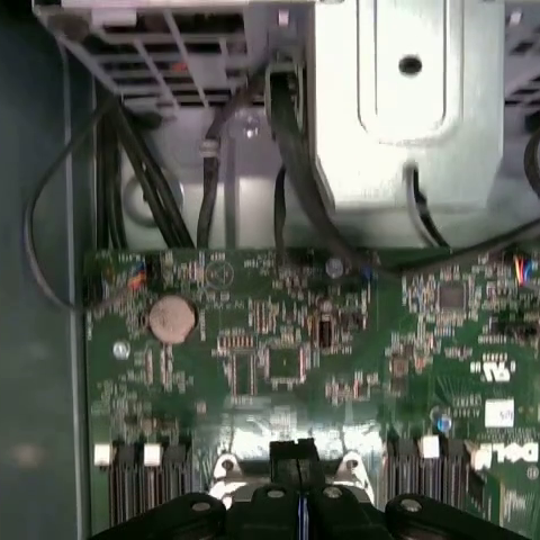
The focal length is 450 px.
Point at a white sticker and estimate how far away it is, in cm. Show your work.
Location: (497, 410)
Endpoints: (485, 413), (513, 413)
Apparent size = 513 − 485 = 28 px
True size ≈ 1.3 cm
Distance from the camera = focal length × true size ÷ apparent size = 450 × 1.3 ÷ 28 = 20.9 cm
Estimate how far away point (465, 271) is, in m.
0.20
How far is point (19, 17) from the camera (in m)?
0.15
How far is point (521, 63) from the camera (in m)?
0.15
